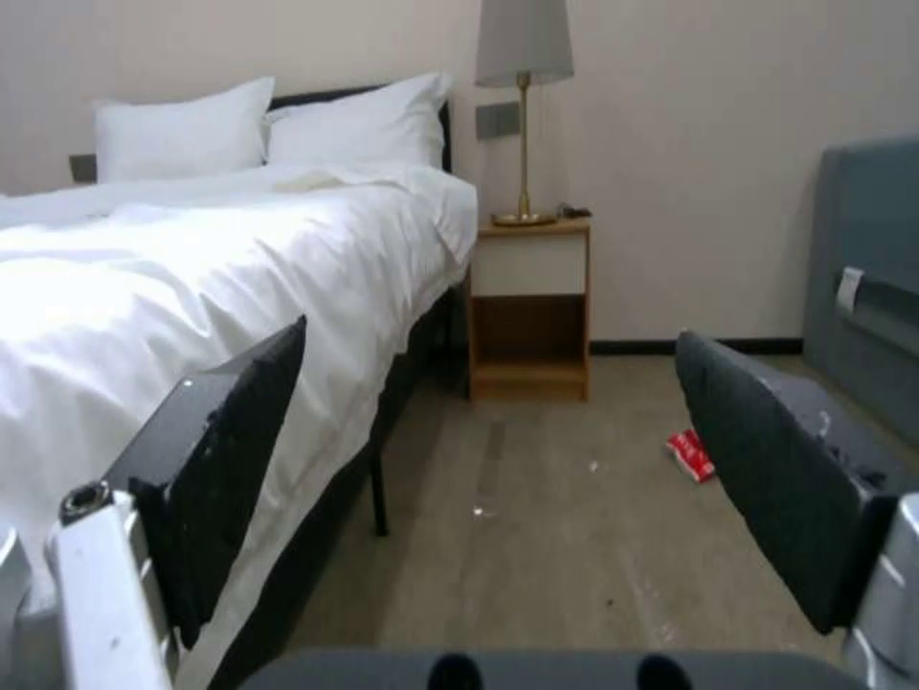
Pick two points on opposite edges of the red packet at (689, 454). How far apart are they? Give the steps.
Actual size ≈ 13.9 cm
Opposite edges: (677, 433), (704, 480)
Size in pixels = sqrt((704 - 677)^2 + (480 - 433)^2) = 54 px
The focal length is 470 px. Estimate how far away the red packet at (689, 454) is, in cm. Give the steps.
Depth = focal length * actual size / size in pixels = 470 * 13.9 / 54 = 121.0 cm
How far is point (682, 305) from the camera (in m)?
1.834
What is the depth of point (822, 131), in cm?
163.9
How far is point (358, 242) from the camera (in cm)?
71.1
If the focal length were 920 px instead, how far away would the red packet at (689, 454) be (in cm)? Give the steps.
Depth = focal length * actual size / size in pixels = 920 * 13.9 / 54 = 236.8 cm
